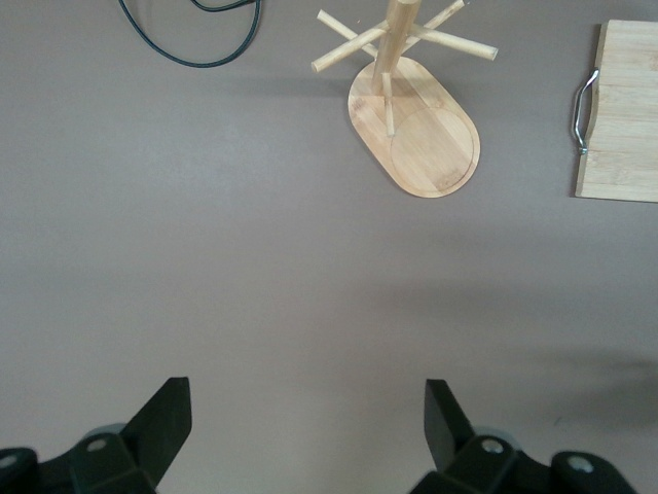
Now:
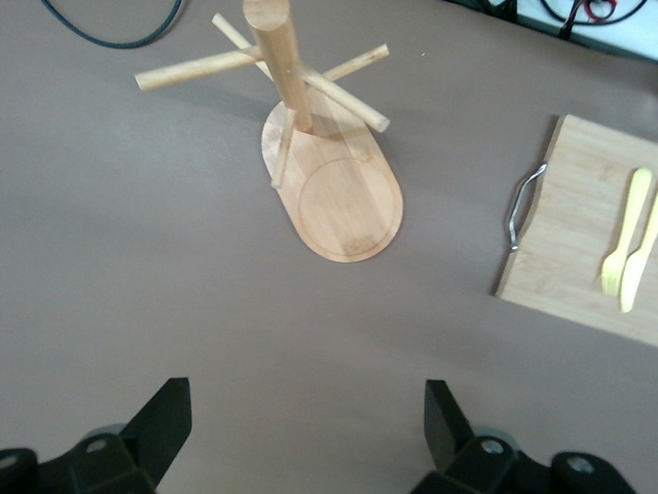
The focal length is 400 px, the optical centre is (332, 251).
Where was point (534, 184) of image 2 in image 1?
[590, 90]
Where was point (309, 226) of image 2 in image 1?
[403, 174]
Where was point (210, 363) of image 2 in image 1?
[343, 309]
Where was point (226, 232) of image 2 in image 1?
[334, 195]
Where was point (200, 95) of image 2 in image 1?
[289, 86]
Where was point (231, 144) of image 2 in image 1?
[323, 121]
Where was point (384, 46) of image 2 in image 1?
[459, 1]
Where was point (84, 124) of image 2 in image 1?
[200, 134]
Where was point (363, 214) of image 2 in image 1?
[446, 152]
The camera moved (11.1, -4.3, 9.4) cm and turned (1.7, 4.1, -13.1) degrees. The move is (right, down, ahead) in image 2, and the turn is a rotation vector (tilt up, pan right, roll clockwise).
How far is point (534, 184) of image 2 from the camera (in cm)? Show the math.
In image 1: (590, 90)
Lens distortion: small
Without the rotation = (590, 90) rotated by (-1.7, -4.1, 13.1) degrees = (576, 166)
Shift in x = 576 - 534 = 42 px
Pixels from centre = 576 - 332 = 244 px
Depth = (focal length * move right - pixels from centre * move ahead) / shift = (400 * 11.1 - 244 * 9.4) / 42 = (4440 - 2293.6) / 42 = 2146.4 / 42 = 51.1 cm
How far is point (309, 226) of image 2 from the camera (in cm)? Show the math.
In image 1: (403, 174)
Lens distortion: small
Without the rotation = (403, 174) rotated by (-1.7, -4.1, 13.1) degrees = (388, 201)
Shift in x = 388 - 309 = 79 px
Pixels from centre = 388 - 332 = 56 px
Depth = (focal length * move right - pixels from centre * move ahead) / shift = (400 * 11.1 - 56 * 9.4) / 79 = (4440 - 526.4) / 79 = 3913.6 / 79 = 49.5 cm
